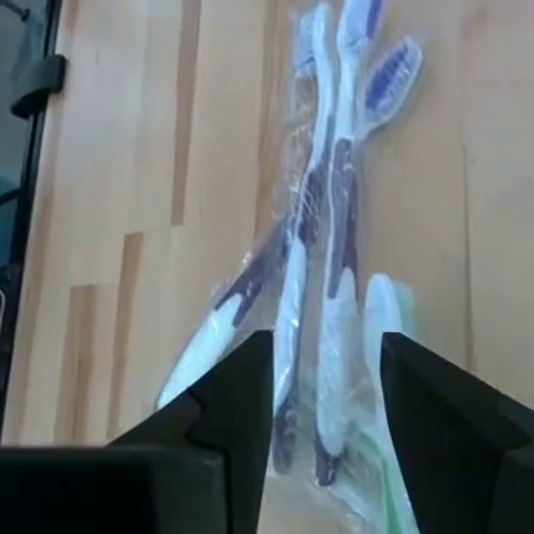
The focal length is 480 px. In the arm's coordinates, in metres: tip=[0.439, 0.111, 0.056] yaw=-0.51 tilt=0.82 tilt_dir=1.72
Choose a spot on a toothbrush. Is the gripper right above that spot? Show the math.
Toothbrush: pixel (303, 230)
Going straight down, the gripper lands at: (419, 364)
Offset right in the image ≈ -0.034 m
Offset up in the image ≈ 0.048 m
Image right, in the arm's axes = (cos(yaw), sin(yaw)) = (cos(-0.51), sin(-0.51)) = (0.873, -0.488)
Image up, in the arm's axes = (-sin(yaw), cos(yaw)) = (0.488, 0.873)
Move = offset right · image right + offset up · image up = -0.034 · (0.873, -0.488) + 0.048 · (0.488, 0.873) = (-0.006, 0.058) m
New position = tip + move = (0.439, 0.111) + (-0.006, 0.058) = (0.433, 0.169) m
Distance to move = √((-0.006)² + 0.058²) = 0.058 m
Lined up (within 0.02 m)? 0.058 ≥ 0.02, so no
